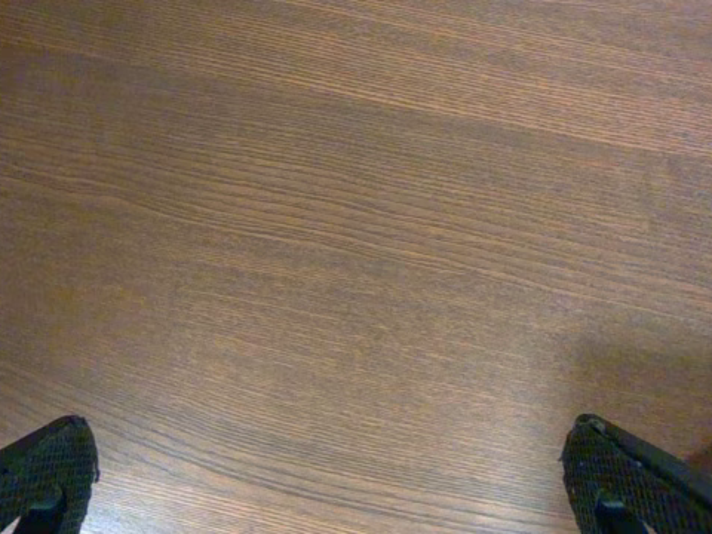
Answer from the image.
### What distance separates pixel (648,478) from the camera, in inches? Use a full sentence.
The camera's distance to pixel (648,478) comes out to 2.9 inches.

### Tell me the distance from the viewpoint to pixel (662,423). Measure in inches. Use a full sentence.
From where the picture was taken, pixel (662,423) is about 12.1 inches away.

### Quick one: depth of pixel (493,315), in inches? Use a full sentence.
The distance between the lens and pixel (493,315) is 12.4 inches.

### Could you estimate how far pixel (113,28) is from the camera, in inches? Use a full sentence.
Measured from the camera, pixel (113,28) is 13.2 inches away.

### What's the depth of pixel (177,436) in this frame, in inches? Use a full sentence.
From where the picture was taken, pixel (177,436) is about 12.4 inches away.

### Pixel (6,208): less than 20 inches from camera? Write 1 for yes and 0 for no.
1

